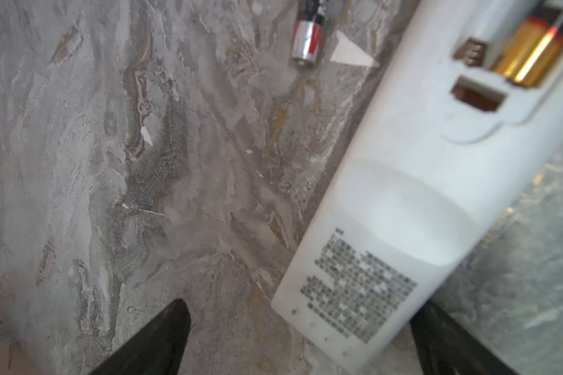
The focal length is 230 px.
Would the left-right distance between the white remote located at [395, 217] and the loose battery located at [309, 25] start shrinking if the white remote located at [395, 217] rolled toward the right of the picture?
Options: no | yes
no
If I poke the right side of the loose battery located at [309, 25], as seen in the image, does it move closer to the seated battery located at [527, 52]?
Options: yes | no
no
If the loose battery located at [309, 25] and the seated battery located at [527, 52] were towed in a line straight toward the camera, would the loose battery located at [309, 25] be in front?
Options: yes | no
no
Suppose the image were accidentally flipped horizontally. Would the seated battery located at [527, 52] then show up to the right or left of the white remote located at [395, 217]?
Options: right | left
left
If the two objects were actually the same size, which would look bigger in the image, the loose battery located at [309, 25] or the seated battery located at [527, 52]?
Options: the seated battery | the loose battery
the seated battery
